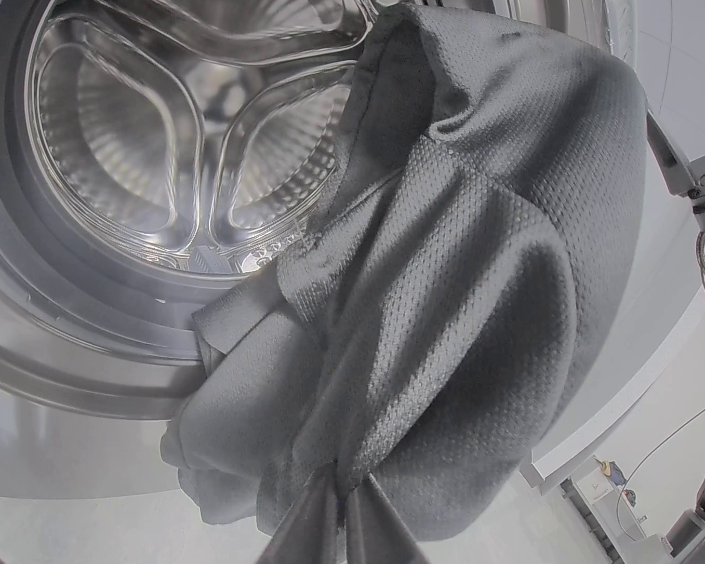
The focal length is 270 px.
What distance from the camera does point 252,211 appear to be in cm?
45.9

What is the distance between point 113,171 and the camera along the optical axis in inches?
11.11

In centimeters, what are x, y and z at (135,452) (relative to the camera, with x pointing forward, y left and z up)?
(17.8, 20.9, -15.7)

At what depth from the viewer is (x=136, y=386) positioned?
148mm

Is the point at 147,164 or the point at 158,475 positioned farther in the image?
the point at 147,164

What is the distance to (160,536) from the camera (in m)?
0.21

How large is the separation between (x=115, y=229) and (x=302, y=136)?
329 mm

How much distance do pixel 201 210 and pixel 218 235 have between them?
54 mm

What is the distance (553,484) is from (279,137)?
7.144ft

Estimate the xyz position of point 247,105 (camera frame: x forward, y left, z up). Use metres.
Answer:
(0.331, 0.140, 0.251)

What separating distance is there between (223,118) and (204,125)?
0.089ft

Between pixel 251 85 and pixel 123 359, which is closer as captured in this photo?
pixel 123 359

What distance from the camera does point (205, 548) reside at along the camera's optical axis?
0.23 m

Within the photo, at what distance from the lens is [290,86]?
351mm

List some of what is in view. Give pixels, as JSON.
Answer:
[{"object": "dark cloth", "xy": [460, 268]}]

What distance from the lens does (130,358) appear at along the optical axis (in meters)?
0.13

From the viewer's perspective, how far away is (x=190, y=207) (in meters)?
0.38
